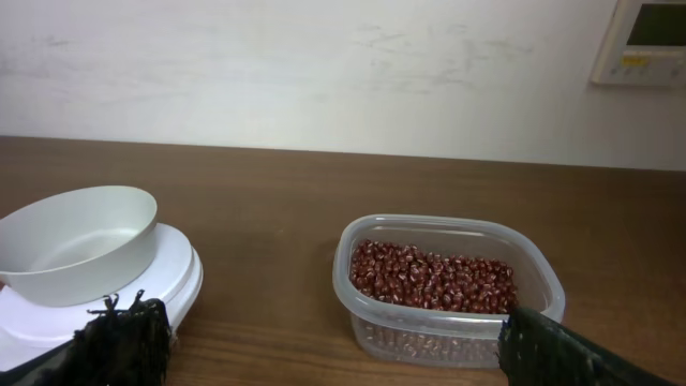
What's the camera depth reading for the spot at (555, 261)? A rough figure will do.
0.38 metres

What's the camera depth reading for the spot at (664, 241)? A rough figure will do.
0.41 metres

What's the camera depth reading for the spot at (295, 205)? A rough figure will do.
0.47 metres

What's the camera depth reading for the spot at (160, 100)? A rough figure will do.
0.61 metres

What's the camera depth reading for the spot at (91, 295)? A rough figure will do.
0.26 metres

